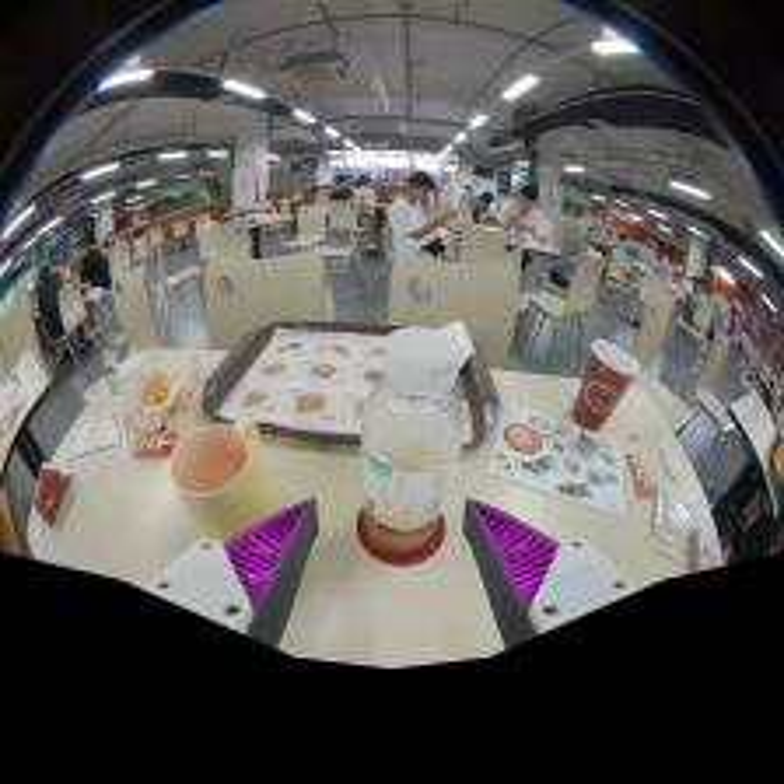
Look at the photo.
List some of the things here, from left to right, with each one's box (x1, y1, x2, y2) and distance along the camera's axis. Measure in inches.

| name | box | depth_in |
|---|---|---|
| red ketchup packet | [133, 427, 178, 458] | 12.8 |
| yellow cup | [172, 420, 284, 542] | 10.9 |
| beige chair | [196, 220, 217, 262] | 103.2 |
| brown serving tray | [203, 322, 500, 448] | 16.3 |
| beige chair | [206, 252, 326, 350] | 28.0 |
| beige chair | [214, 220, 256, 266] | 68.8 |
| beige chair | [287, 206, 326, 248] | 120.1 |
| red round coaster | [357, 511, 444, 567] | 10.3 |
| clear plastic bottle | [364, 329, 466, 556] | 6.5 |
| beige chair | [388, 252, 522, 368] | 28.1 |
| beige chair | [458, 224, 522, 262] | 60.3 |
| beige chair | [525, 248, 606, 368] | 63.9 |
| red paper cup | [570, 340, 640, 430] | 13.7 |
| red ketchup packet | [626, 455, 654, 497] | 12.9 |

